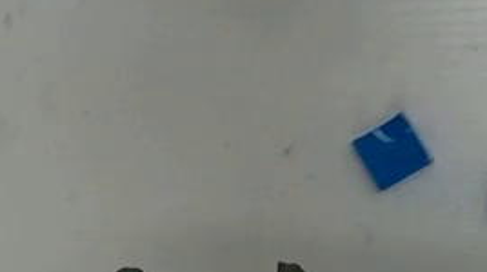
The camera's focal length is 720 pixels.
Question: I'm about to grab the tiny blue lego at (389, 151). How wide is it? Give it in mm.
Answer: Around 16 mm

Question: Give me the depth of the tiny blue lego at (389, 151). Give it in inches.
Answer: Around 7.5 in

